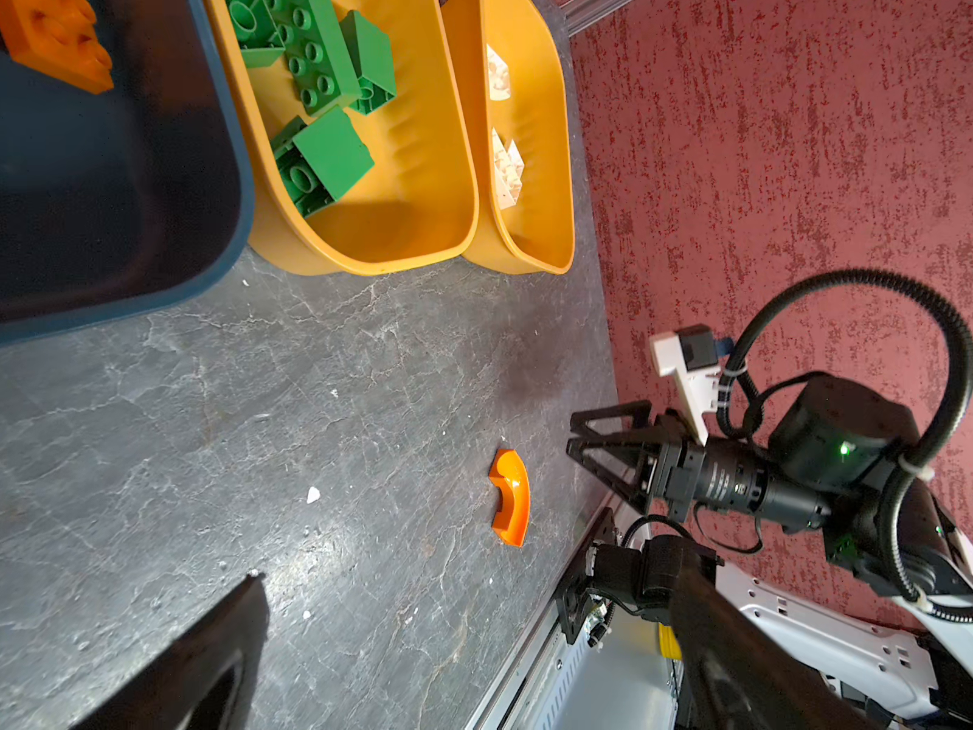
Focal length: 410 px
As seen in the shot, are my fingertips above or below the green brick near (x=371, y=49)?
The fingertips appear below the green brick near (x=371, y=49) in the shot.

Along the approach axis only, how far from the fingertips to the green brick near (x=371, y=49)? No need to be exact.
26 cm ahead.

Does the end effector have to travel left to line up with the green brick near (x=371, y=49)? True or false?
true

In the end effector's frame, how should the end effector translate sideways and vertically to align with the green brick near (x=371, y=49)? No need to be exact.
Move 6 cm left and 14 cm up.

